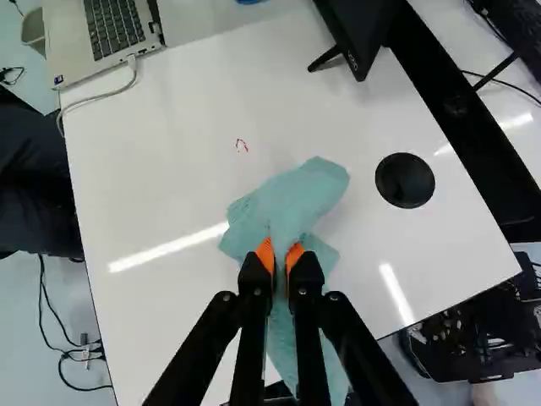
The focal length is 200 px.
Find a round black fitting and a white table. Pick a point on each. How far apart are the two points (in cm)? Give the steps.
Round black fitting: pixel (406, 180), depth ≈ 30.8 cm
White table: pixel (168, 185), depth ≈ 31.7 cm
Gap across the image ≈ 36.8 cm
Depth gap = 31.7 - 30.8 = 0.9 cm
Distance = √(gap across the image² + depth gap²) = √(36.8² + 0.9²) = 36.8 cm
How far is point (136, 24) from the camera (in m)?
0.368
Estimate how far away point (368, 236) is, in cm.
29.4
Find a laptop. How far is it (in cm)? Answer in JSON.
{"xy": [109, 33], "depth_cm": 36.7}
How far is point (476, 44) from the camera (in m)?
0.348
